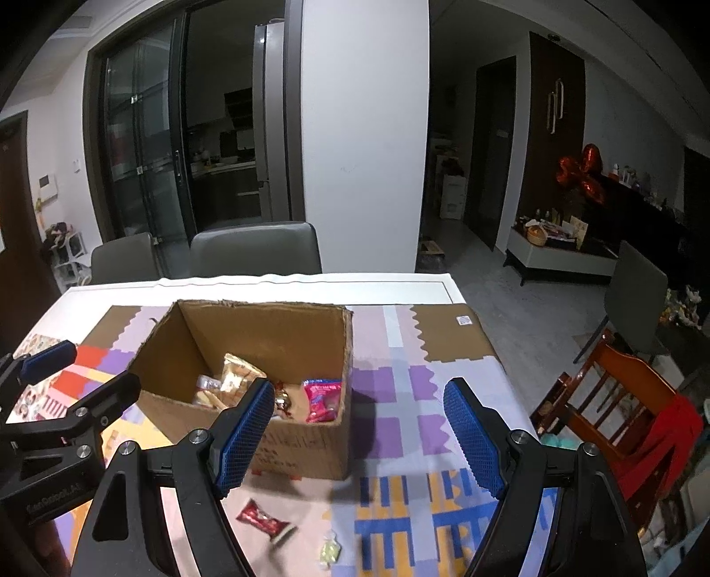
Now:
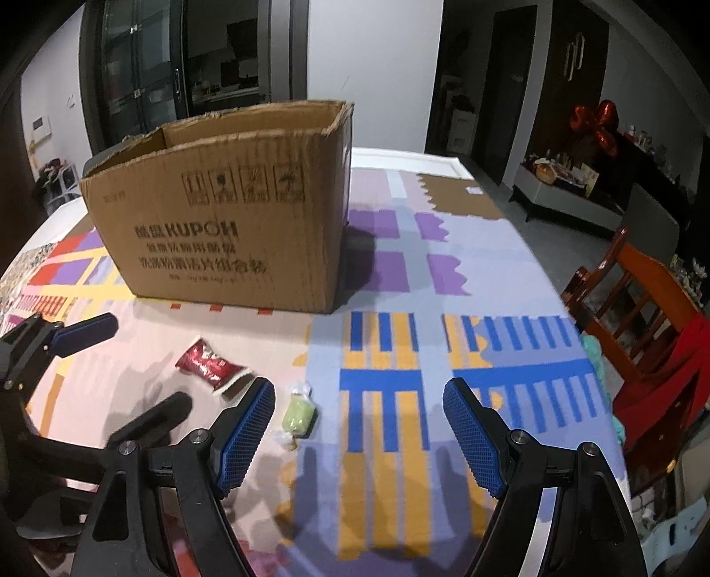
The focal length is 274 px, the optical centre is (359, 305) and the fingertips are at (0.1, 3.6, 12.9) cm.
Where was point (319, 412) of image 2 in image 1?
[342, 549]
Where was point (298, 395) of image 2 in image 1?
[328, 540]
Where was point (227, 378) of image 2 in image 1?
[278, 532]
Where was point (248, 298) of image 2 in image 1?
[283, 472]
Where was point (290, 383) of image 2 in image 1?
[321, 531]
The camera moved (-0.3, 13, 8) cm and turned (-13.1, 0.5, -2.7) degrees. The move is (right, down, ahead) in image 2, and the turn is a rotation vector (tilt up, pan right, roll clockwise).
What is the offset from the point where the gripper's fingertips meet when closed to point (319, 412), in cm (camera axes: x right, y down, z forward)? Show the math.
In image 1: (342, 549)
Lens distortion: too large to triangulate
Depth by eye ≈ 17.8 cm
Right of the camera ≈ -2.7 cm
Down from the camera ≈ 7.4 cm
Offset = (right, down, depth) - fingertips = (-2.7, 7.4, 17.8) - (0.1, 3.6, 12.9) = (-2.8, 3.8, 4.9) cm
Between the fingers? no
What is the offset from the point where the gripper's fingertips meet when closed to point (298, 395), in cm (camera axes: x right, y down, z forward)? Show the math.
In image 1: (328, 540)
Lens distortion: too large to triangulate
Depth by eye ≈ 17.9 cm
Right of the camera ≈ -4.2 cm
Down from the camera ≈ 6.2 cm
Offset = (right, down, depth) - fingertips = (-4.2, 6.2, 17.9) - (0.1, 3.6, 12.9) = (-4.3, 2.6, 5.0) cm
Between the fingers? no
